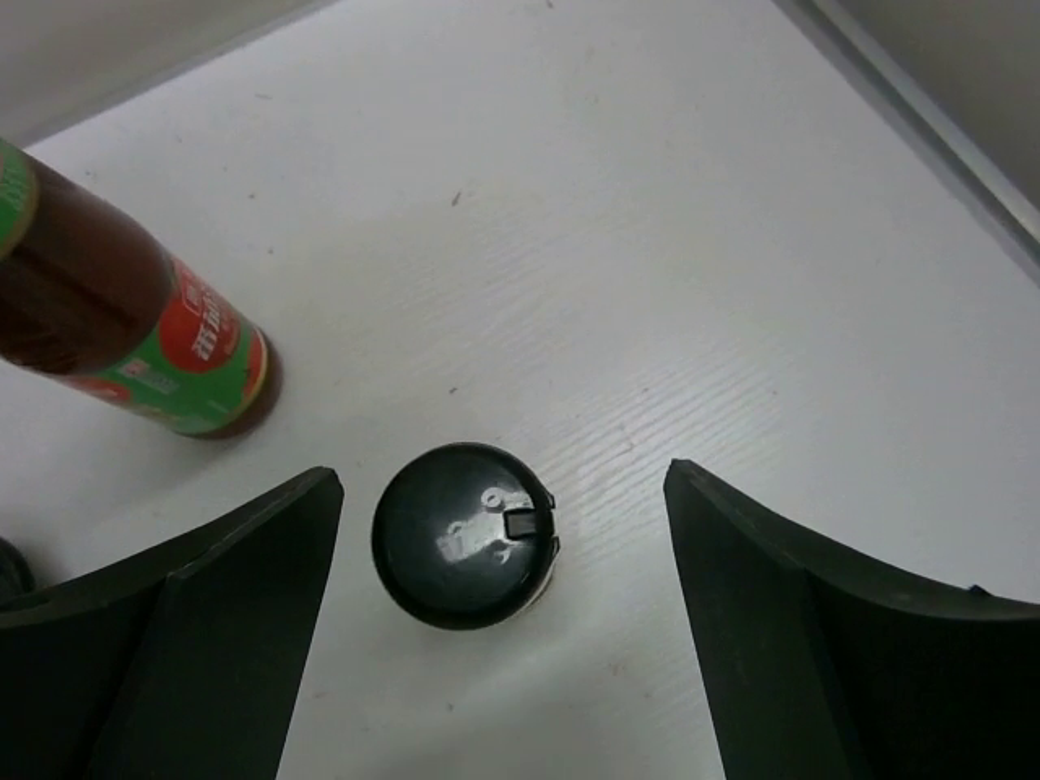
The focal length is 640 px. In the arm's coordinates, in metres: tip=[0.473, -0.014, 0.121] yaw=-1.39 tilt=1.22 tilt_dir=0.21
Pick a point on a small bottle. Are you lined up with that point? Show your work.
Small bottle: at (106, 316)
Spot straight below the gripper: (501, 478)
Error right in the picture ≈ -0.107 m
Error up in the picture ≈ 0.048 m
Picture right, in the arm's axes = (cos(yaw), sin(yaw)) = (cos(-1.39), sin(-1.39)) = (0.180, -0.984)
Picture up, in the arm's axes = (-sin(yaw), cos(yaw)) = (0.984, 0.180)
Move = error right × picture right + error up × picture up = -0.107 × (0.180, -0.984) + 0.048 × (0.984, 0.180) = (0.028, 0.114) m
Goal = tip + move = (0.473, -0.014) + (0.028, 0.114) = (0.501, 0.100) m
Distance to move = √(0.028² + 0.114²) = 0.117 m
Lined up (within 0.02 m)? 0.117 ≥ 0.02, so no
